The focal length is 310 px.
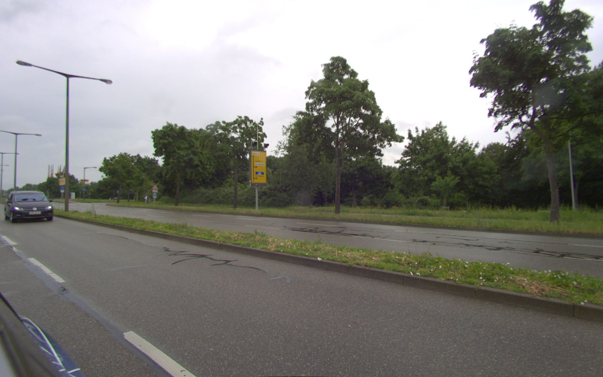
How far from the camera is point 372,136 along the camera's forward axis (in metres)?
21.8

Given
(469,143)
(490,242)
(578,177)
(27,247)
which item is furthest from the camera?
(469,143)

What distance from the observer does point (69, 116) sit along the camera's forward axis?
74.8ft

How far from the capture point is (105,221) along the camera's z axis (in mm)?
14737

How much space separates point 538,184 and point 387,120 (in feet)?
68.4

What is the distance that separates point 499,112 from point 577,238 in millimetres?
5840

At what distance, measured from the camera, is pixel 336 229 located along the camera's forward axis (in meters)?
14.2

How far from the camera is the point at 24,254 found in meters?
7.97

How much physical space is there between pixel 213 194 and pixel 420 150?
2869cm

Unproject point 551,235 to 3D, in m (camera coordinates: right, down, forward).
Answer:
(10.60, 1.93, 13.05)

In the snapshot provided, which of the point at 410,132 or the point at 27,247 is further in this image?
the point at 410,132

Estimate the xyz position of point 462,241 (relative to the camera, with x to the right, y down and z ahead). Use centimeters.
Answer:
(545, 173, 1031)

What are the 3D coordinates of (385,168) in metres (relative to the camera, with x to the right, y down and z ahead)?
(13.01, -2.67, 45.90)

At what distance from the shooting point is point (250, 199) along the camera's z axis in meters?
37.4

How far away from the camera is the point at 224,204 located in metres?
41.0

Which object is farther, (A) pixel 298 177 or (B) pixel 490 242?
(A) pixel 298 177

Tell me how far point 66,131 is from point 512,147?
43237mm

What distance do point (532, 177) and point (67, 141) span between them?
42.0 m

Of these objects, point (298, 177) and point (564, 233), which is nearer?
point (564, 233)

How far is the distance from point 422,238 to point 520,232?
6.15 m

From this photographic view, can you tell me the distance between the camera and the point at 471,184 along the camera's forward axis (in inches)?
1355

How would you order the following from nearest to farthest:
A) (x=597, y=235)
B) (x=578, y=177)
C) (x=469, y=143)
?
1. (x=597, y=235)
2. (x=578, y=177)
3. (x=469, y=143)

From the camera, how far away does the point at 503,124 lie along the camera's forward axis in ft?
50.7
